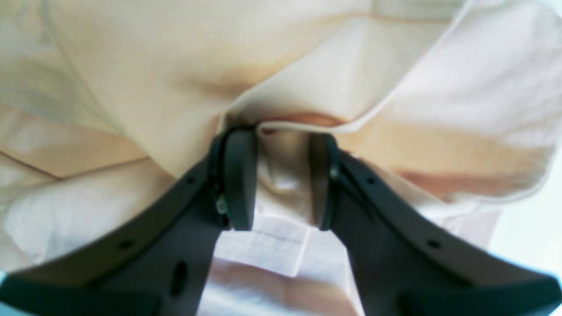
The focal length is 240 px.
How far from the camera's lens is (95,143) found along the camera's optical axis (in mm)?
134

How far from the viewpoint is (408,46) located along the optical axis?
0.120m

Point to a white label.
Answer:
(263, 248)

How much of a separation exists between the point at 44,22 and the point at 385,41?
0.177 metres

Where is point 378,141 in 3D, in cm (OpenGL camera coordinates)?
(5.5, 0.9, -13.7)

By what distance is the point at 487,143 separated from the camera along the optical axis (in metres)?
0.135

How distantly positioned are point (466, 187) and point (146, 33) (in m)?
0.195

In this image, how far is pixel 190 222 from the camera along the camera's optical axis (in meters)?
0.074

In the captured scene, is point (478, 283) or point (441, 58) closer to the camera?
point (478, 283)

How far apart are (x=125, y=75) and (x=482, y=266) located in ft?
0.494

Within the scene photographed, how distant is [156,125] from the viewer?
122 mm

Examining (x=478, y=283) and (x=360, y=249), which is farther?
(x=360, y=249)

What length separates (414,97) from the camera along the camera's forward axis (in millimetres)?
127

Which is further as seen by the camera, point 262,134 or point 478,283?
point 262,134

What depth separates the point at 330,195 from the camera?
0.092 meters

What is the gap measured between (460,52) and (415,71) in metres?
0.026

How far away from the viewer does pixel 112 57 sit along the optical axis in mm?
118

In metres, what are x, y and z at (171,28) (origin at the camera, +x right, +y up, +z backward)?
(-0.056, 0.066, -0.123)
